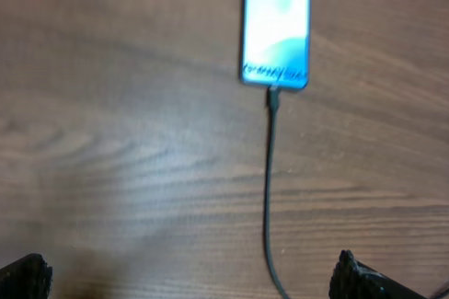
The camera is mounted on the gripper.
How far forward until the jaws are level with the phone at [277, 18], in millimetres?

Approx. 276 mm

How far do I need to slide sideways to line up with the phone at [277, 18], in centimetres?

Right by 8.6 cm

